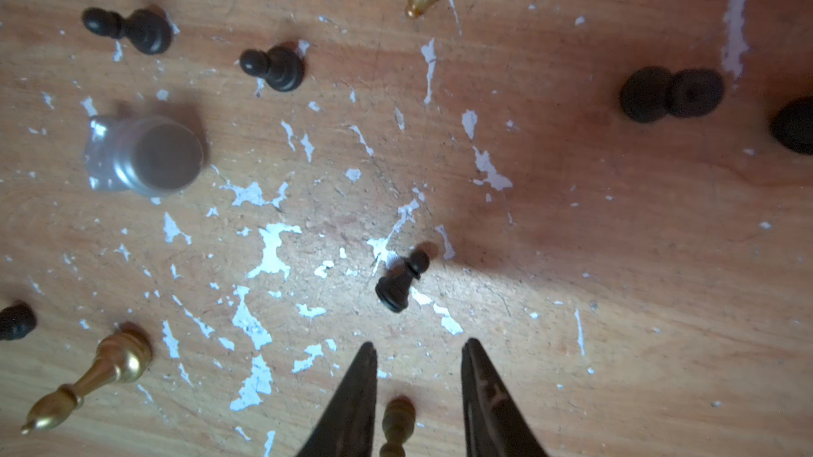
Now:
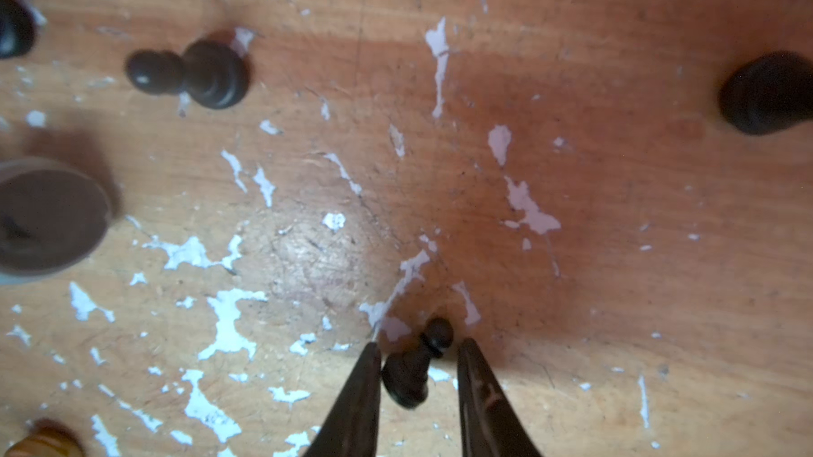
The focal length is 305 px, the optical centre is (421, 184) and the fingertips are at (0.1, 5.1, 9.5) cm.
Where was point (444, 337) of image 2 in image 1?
[422, 263]
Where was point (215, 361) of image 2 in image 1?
[259, 280]
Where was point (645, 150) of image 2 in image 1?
[570, 132]
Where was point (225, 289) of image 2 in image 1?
[272, 223]
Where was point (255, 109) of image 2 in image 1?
[306, 93]
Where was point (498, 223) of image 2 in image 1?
[468, 181]
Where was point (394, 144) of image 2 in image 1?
[397, 121]
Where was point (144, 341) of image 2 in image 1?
[210, 261]
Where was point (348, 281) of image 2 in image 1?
[360, 220]
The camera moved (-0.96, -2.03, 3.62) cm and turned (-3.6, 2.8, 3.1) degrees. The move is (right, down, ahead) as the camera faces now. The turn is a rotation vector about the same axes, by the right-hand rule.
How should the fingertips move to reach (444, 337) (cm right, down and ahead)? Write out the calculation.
Match in image 1: (422, 263)
Lens distortion: small
Corrected for the turn = (422, 263) rotated by (3.6, -2.8, -3.1) degrees = (411, 243)
Disparity in y = 243 - 337 = -94 px
Pixels from centre = 243 - 184 = 59 px
Depth = (focal length * move down - pixels from centre * move ahead) / disparity = (305 * (-2.03) - 59 * 3.62) / (-94) = (-619.15 - 213.58) / (-94) = -832.73 / (-94) = 8.9 cm
Right of the camera ≈ 0.7 cm
Down from the camera ≈ 4.1 cm
Offset = (right, down, depth) - fingertips = (0.7, 4.1, 8.9) - (0.1, 5.1, 9.5) = (0.6, -1.0, -0.6) cm
Between the fingers? maybe
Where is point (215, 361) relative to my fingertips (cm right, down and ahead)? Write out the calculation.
Match in image 1: (259, 280)
Lens distortion: small
Corrected for the turn = (259, 280) rotated by (3.6, -2.8, -3.1) degrees = (248, 271)
Disparity in y = 271 - 361 = -90 px
Pixels from centre = 271 - 184 = 87 px
Depth = (focal length * move down - pixels from centre * move ahead) / disparity = (305 * (-2.03) - 87 * 3.62) / (-90) = (-619.15 - 314.94) / (-90) = -934.09 / (-90) = 10.4 cm
Right of the camera ≈ -7.1 cm
Down from the camera ≈ 5.6 cm
Offset = (right, down, depth) - fingertips = (-7.1, 5.6, 10.4) - (0.1, 5.1, 9.5) = (-7.2, 0.5, 0.9) cm
Between the fingers? no
